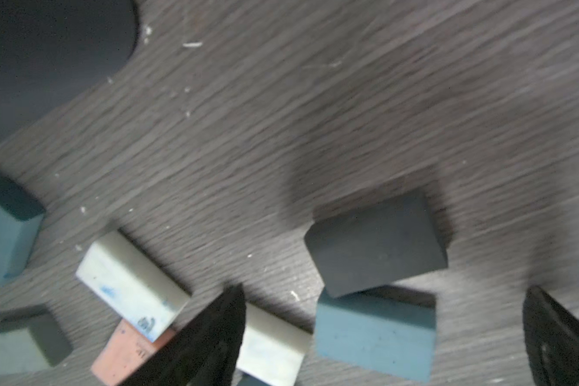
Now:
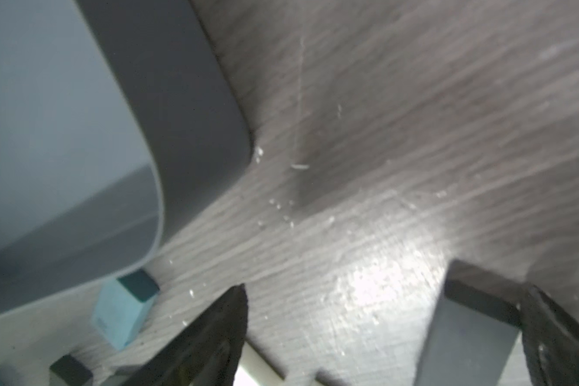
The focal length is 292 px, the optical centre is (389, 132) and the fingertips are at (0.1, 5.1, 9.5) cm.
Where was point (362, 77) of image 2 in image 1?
out of view
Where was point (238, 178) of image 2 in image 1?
[125, 63]
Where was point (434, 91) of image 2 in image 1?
out of view
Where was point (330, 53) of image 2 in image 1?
out of view
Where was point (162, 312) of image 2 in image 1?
[52, 238]
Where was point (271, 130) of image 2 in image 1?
[158, 3]
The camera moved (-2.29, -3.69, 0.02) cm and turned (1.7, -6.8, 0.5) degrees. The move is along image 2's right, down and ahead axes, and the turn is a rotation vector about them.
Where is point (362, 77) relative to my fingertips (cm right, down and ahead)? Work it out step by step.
In image 1: out of view, so can't triangulate
Depth by eye ≈ 9.5 cm
Right of the camera = (x - centre x) · depth / focal length = (362 - 389) · 9.5 / 292 = -0.9 cm
Down from the camera = (y - centre y) · depth / focal length = (77 - 132) · 9.5 / 292 = -1.8 cm
Offset = (right, down, depth) - fingertips = (-0.9, -1.8, 9.5) - (0.1, 5.1, 9.5) = (-1.0, -6.9, 0.0) cm
Between the fingers? no
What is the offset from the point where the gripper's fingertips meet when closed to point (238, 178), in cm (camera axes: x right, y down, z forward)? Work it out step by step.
In image 1: (125, 63)
Lens distortion: small
Without the rotation = (125, 63) rotated by (-1.7, 6.8, -0.5) degrees = (183, 80)
Disparity in y = 80 - 178 = -98 px
Pixels from centre = 80 - 132 = -52 px
Depth = (focal length · move down - pixels from centre · move ahead) / disparity = (292 · (-3.69) - (-52) · 0.02) / (-98) = (-1077.48 - (-1.04)) / (-98) = -1076.44 / (-98) = 11.0 cm
Right of the camera = (x - centre x) · depth / focal length = (238 - 389) · 11.0 / 292 = -5.7 cm
Down from the camera = (y - centre y) · depth / focal length = (178 - 132) · 11.0 / 292 = 1.7 cm
Offset = (right, down, depth) - fingertips = (-5.7, 1.7, 11.0) - (0.1, 5.1, 9.5) = (-5.8, -3.4, 1.5) cm
Between the fingers? no
